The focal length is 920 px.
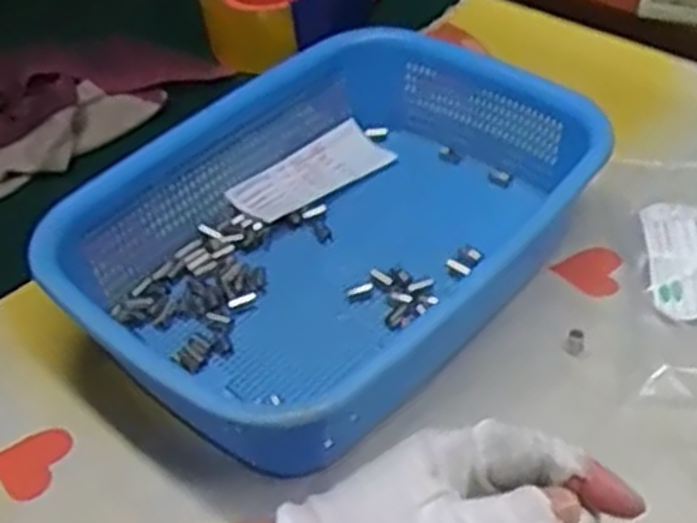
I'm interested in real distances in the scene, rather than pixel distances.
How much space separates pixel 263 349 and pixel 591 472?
21.3cm

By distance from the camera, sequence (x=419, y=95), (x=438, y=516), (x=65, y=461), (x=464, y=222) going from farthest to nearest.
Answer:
(x=419, y=95)
(x=464, y=222)
(x=65, y=461)
(x=438, y=516)

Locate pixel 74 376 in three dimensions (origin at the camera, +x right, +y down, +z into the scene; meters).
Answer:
(-0.155, 0.065, 0.523)

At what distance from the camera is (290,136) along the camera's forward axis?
0.602 m

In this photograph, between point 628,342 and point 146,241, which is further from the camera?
point 146,241

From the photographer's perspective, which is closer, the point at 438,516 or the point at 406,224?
the point at 438,516

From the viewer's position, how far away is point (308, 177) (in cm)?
59.8

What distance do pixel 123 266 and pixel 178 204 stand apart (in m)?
0.051

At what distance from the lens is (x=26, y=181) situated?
648mm

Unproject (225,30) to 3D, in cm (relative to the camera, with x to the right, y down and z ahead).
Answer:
(-9.8, -18.3, 73.4)

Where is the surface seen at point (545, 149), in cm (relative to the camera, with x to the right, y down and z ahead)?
(12.0, -6.9, 56.1)

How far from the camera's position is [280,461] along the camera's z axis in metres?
0.446

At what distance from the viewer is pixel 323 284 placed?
20.66 inches

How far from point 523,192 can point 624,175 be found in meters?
0.065

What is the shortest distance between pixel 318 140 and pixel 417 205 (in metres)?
0.086

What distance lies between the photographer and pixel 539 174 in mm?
562

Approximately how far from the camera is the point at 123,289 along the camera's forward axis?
535mm

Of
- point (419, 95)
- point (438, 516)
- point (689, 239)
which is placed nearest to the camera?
point (438, 516)

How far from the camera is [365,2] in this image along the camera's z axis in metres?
0.750

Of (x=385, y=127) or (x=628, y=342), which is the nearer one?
(x=628, y=342)

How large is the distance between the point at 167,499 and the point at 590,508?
0.227 metres

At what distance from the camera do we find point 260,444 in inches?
17.23

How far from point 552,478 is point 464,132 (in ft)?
1.020
